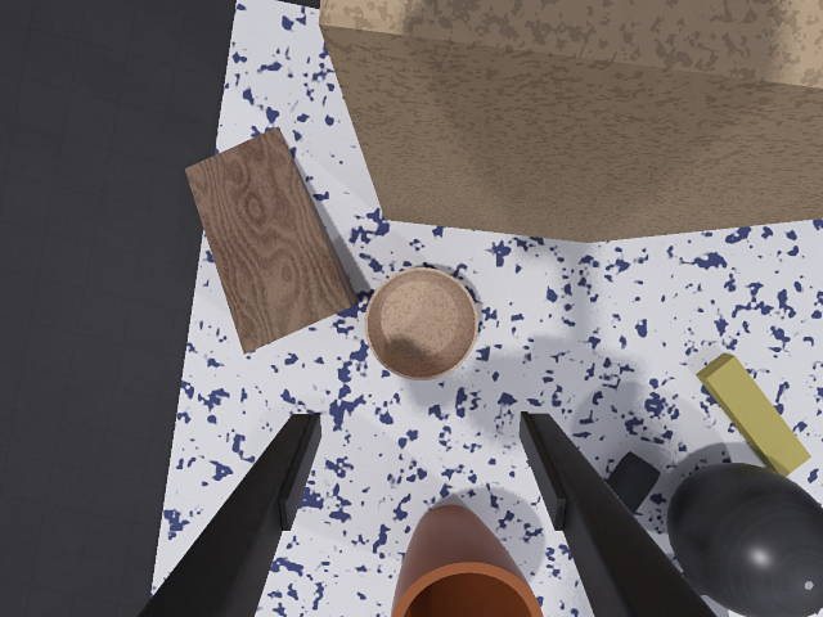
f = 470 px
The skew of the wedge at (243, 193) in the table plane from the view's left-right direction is 66 deg.
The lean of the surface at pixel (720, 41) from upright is 90 deg.
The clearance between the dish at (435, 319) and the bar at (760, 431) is 13.4 centimetres.
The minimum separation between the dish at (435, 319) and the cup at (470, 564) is 7.4 centimetres.
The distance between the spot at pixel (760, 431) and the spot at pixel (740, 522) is 7.1 centimetres.
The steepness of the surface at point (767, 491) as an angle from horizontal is 64 deg.
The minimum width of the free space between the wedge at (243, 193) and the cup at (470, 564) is 11.8 centimetres.
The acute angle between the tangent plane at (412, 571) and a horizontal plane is 84 deg.
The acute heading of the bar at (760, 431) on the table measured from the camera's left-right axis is 51 deg.
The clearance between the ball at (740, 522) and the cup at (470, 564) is 8.3 centimetres.
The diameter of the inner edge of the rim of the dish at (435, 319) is 5.5 centimetres.
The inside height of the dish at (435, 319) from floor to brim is 2.3 centimetres.
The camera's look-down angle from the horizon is 84 deg.
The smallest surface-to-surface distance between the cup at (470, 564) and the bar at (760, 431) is 14.5 centimetres.
